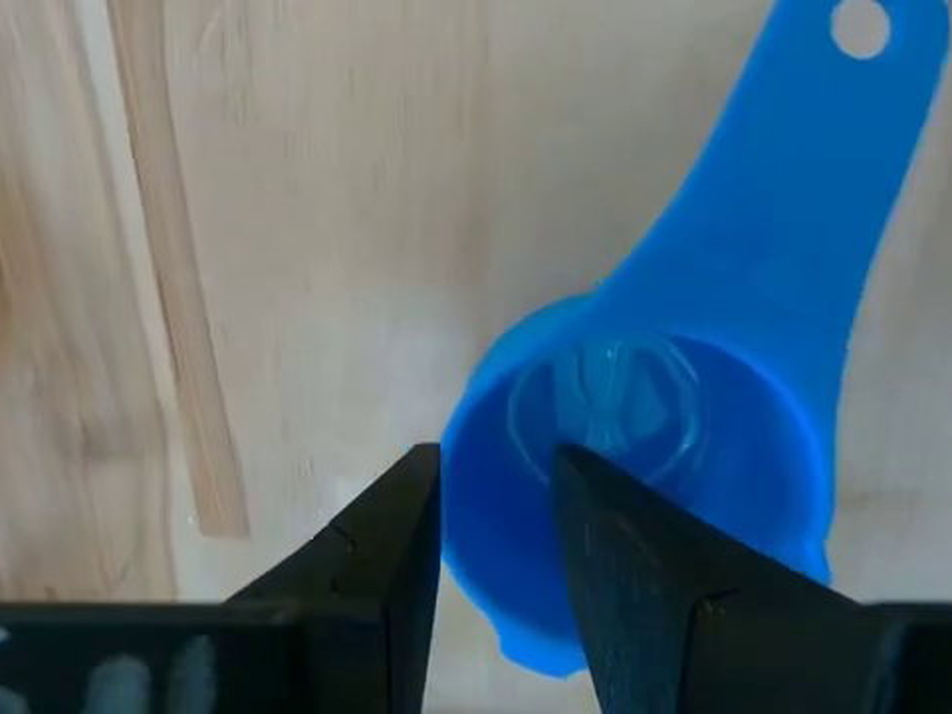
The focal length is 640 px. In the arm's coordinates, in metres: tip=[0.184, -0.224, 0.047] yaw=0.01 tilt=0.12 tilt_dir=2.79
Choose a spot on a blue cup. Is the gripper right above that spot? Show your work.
Blue cup: at (639, 429)
Spot straight below the gripper: (507, 426)
Error right in the image: about 0.028 m
Error up in the image: about -0.003 m
Image right, in the arm's axes = (cos(yaw), sin(yaw)) = (cos(0.01), sin(0.01)) = (1.000, 0.010)
Image up, in the arm's axes = (-sin(yaw), cos(yaw)) = (-0.010, 1.000)
Move = error right * image right + error up * image up = 0.028 * (1.000, 0.010) + (-0.003) * (-0.010, 1.000) = (0.028, -0.003) m
New position = tip + move = (0.184, -0.224) + (0.028, -0.003) = (0.212, -0.227) m
Distance to move = sqrt(0.028^2 + (-0.003)^2) = 0.028 m
Lined up (within 0.02 m)? 0.028 >= 0.02, so no
